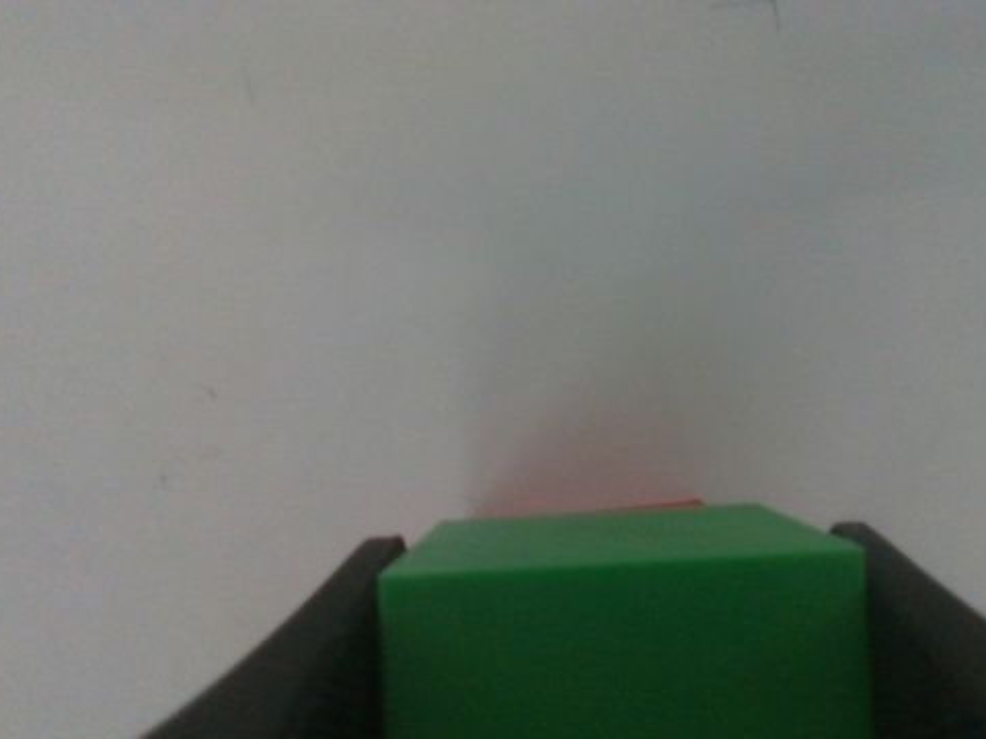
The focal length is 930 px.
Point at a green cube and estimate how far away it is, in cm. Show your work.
Position in the image: (629, 625)
Opposite edges: (381, 621), (863, 621)
Span in pixels = 863 - 381 = 482 px
Real span ~ 5.2 cm
Depth = focal length * real span / span in pixels = 930 * 5.2 / 482 = 10.0 cm
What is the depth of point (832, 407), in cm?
19.3
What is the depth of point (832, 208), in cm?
19.6
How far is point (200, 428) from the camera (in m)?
0.189
